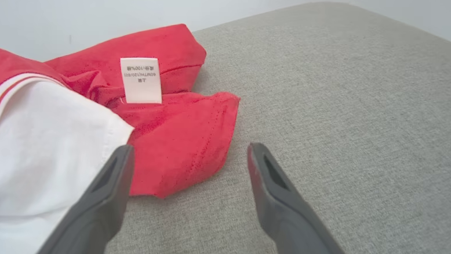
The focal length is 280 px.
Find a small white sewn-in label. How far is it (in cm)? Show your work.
Position in the image: (139, 68)
Edges: (139, 57), (143, 103)
Size in the image = sqrt((143 - 139)**2 + (103 - 57)**2) = 46 px
Real size ~ 3.5 cm
Distance = focal length * real size / size in the image = 280 * 3.5 / 46 = 21.3 cm
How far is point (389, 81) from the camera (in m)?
0.244
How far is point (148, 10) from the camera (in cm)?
58.3
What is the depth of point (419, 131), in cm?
19.8
